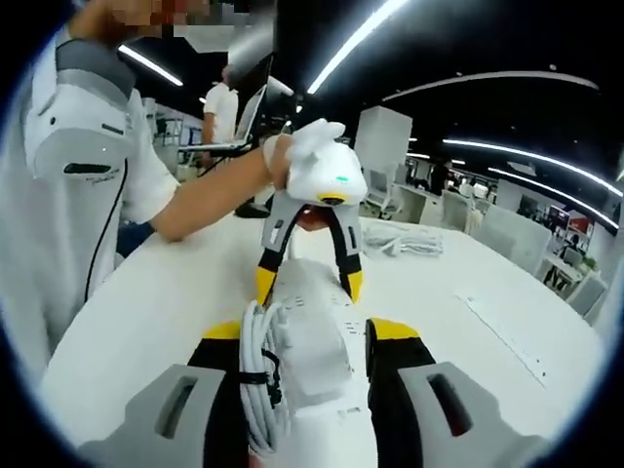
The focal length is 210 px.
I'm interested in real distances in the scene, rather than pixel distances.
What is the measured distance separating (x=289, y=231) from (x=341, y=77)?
175.27 inches

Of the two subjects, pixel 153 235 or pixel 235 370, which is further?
pixel 153 235

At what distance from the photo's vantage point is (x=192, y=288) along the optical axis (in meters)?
0.228

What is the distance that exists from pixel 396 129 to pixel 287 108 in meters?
3.710

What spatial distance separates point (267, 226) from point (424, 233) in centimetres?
41.3

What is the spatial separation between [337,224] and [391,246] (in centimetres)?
23.0

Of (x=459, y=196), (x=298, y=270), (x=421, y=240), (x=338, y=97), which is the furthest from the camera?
(x=338, y=97)

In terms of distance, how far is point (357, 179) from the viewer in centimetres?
18.2

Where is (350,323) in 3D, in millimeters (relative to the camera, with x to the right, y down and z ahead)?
(38, 88, 185)

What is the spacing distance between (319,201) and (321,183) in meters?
0.025

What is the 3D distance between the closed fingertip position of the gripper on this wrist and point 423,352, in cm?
7.3

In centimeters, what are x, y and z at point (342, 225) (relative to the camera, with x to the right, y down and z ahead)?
(3.7, -0.9, 24.1)

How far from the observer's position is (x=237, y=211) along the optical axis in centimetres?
51.3

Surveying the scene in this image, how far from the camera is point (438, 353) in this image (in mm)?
177

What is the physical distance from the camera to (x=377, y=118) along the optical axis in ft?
13.306

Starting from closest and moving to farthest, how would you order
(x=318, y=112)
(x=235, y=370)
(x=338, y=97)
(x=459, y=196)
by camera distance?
(x=235, y=370) < (x=459, y=196) < (x=338, y=97) < (x=318, y=112)

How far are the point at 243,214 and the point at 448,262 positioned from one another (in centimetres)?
54.9

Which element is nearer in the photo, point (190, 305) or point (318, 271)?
point (190, 305)

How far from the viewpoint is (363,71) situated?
2839 mm

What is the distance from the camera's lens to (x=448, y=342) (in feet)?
0.630

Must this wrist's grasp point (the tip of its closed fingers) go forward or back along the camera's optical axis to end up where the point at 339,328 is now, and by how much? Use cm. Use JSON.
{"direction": "forward", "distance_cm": 4.7}

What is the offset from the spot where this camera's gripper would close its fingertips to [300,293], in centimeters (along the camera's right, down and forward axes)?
(-2.3, 1.1, 8.9)

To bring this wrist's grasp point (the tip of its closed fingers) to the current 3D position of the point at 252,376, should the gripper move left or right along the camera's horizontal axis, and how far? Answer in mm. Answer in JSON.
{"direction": "left", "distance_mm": 33}

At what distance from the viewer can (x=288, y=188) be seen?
0.201 m

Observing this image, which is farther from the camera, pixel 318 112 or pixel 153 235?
pixel 318 112

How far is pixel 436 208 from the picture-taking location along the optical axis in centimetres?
238.7

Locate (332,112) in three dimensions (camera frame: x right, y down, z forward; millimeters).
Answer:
(570, -3218, 4804)
